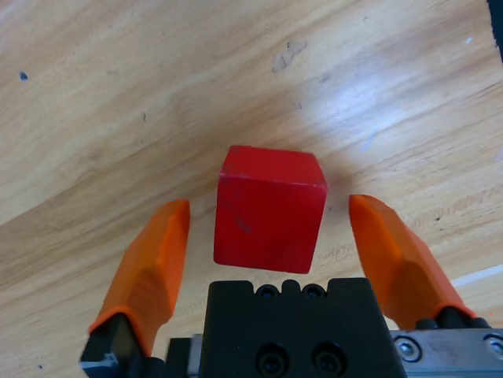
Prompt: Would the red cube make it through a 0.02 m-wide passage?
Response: Nope

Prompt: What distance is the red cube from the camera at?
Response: 0.115 m.

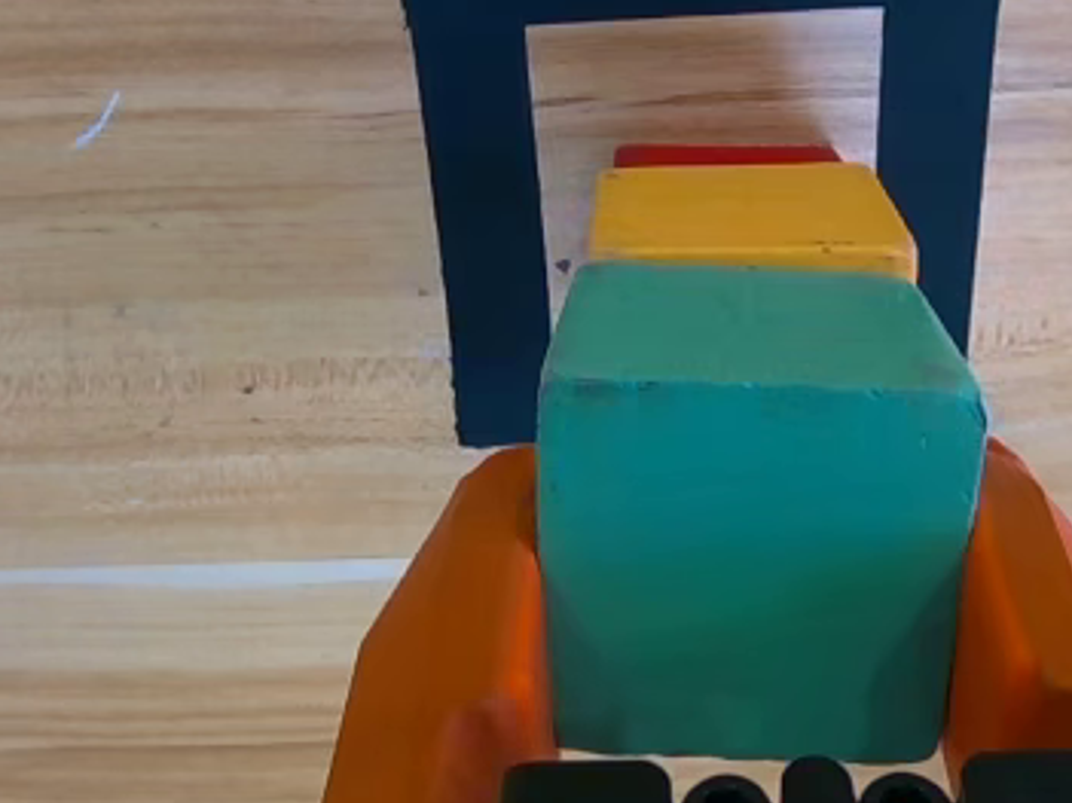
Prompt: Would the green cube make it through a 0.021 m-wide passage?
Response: Nope

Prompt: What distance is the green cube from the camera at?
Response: 0.113 m.

